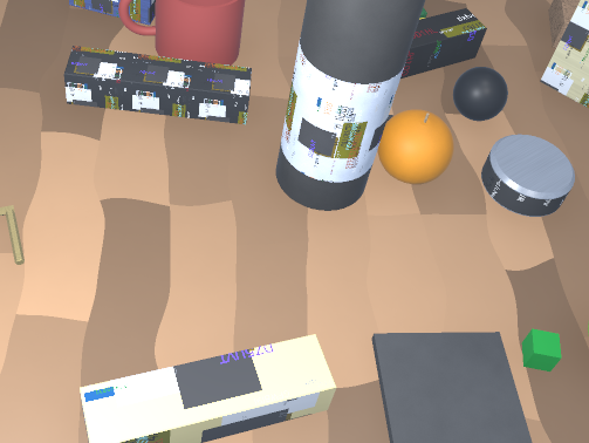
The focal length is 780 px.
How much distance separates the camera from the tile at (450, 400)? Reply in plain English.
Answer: Looks like 60.6 centimeters.
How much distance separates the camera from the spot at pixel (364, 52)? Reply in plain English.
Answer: Looks like 57.7 centimeters.
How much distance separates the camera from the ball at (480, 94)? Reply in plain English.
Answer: Looks like 78.8 centimeters.
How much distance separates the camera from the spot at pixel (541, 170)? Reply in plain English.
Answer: Looks like 74.6 centimeters.
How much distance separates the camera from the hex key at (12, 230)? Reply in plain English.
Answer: Looks like 65.0 centimeters.
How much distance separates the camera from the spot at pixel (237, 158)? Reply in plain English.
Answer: Looks like 74.6 centimeters.
